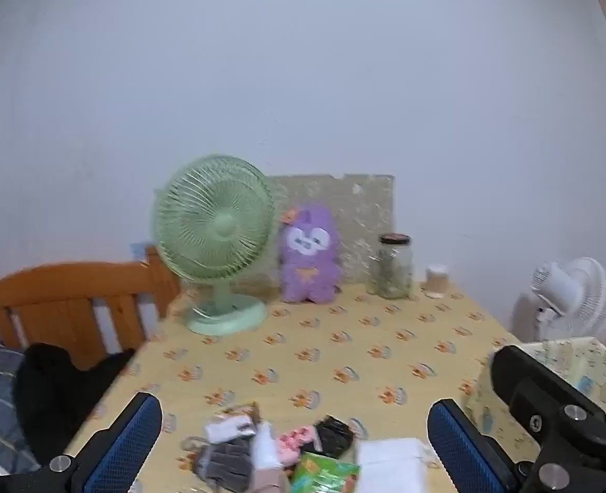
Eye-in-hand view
What's the extra depth of point <362, 45> beyond point <155, 417>? Tell me briefly.
Answer:
My estimate is 60.5 centimeters.
Which one is more distant from the lens: point <258, 397> or point <290, 257>? Tell me briefly.
Answer:
Point <290, 257> is deeper.
distance from camera to point <331, 279>? Tell me briefly.
Answer:
Somewhere near 70.5 centimeters.
